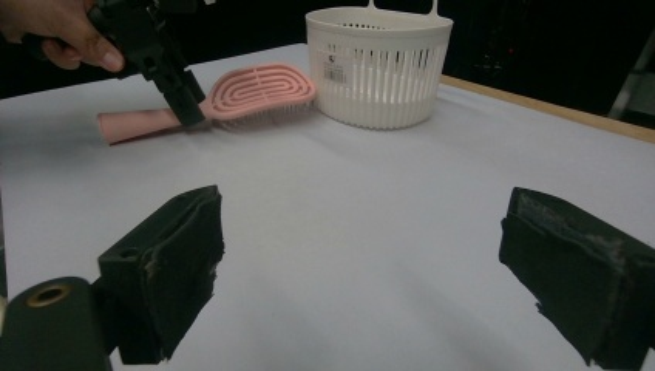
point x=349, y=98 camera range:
34.7 centimeters
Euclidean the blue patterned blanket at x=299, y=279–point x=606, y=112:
Not visible
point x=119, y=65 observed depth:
29.6 centimeters
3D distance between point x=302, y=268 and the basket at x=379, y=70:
20.6 centimeters
